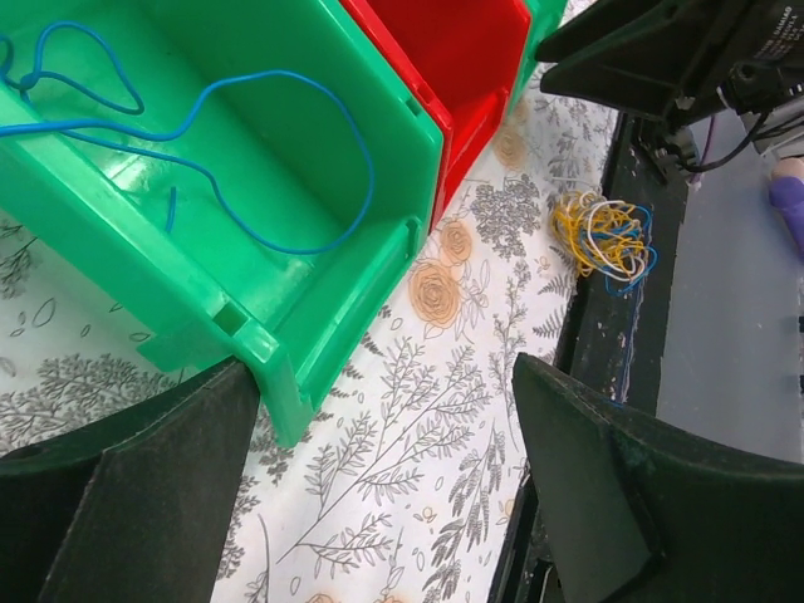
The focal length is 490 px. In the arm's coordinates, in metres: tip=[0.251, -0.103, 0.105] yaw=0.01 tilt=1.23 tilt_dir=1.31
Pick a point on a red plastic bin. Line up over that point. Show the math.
Red plastic bin: pixel (454, 49)
Where the gripper would land: (318, 378)
Error right in the image ≈ 0.084 m
Error up in the image ≈ 0.199 m
Image right, in the arm's axes = (cos(yaw), sin(yaw)) = (cos(0.01), sin(0.01)) = (1.000, 0.010)
Image up, in the arm's axes = (-sin(yaw), cos(yaw)) = (-0.010, 1.000)
Move = error right × image right + error up × image up = 0.084 × (1.000, 0.010) + 0.199 × (-0.010, 1.000) = (0.082, 0.200) m
Goal = tip + move = (0.251, -0.103) + (0.082, 0.200) = (0.333, 0.097) m
Distance to move = √(0.082² + 0.200²) = 0.216 m
Lined up already (within 0.02 m)? 0.216 ≥ 0.02, so no
